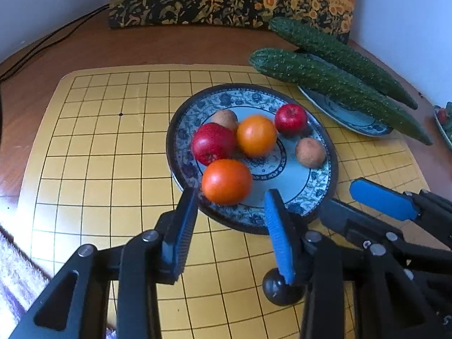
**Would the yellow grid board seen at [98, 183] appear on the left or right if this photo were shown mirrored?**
right

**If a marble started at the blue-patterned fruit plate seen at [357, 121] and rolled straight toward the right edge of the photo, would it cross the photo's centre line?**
no

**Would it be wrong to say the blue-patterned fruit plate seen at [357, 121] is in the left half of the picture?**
yes

